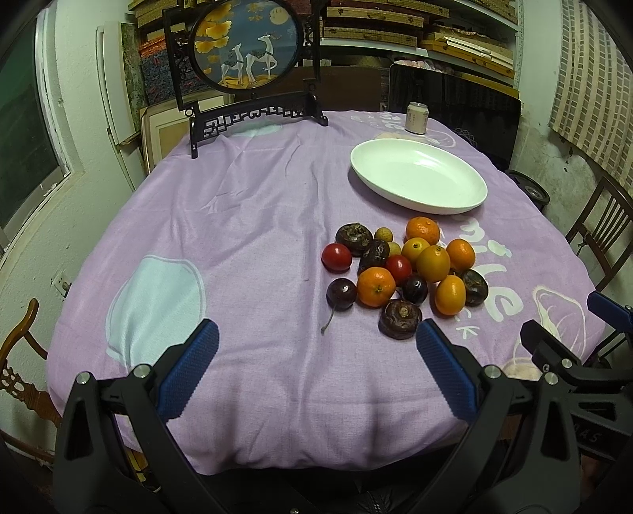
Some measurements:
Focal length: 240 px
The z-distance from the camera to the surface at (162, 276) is 25.3 cm.
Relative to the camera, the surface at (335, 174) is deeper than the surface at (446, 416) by 27.2 cm.
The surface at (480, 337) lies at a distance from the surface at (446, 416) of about 9.2 cm.
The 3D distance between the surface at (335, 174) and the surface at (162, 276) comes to 32.2 cm.
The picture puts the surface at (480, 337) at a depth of 19.5 cm.
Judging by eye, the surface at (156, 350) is 18.5 cm from the camera.
